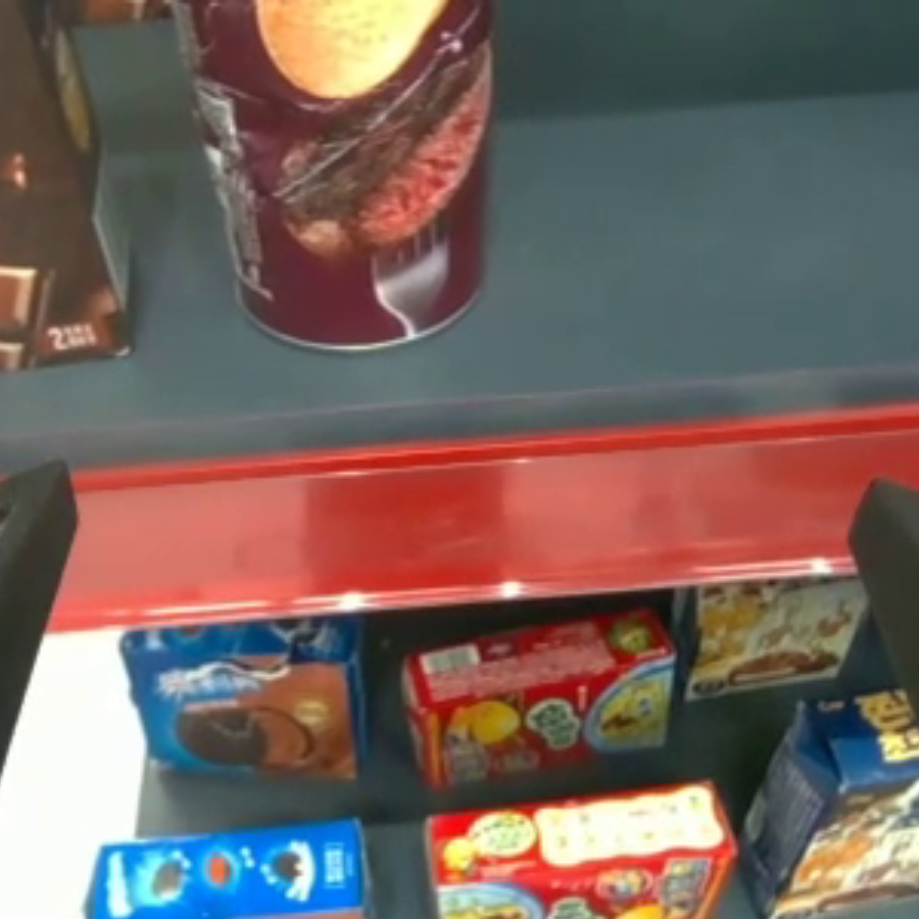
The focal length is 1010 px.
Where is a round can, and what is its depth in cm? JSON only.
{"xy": [338, 81], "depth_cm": 20.2}
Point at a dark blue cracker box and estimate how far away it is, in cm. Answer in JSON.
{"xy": [243, 687], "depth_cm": 59.7}
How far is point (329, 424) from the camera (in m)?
0.24
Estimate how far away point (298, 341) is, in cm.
25.2
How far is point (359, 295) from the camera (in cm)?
24.1
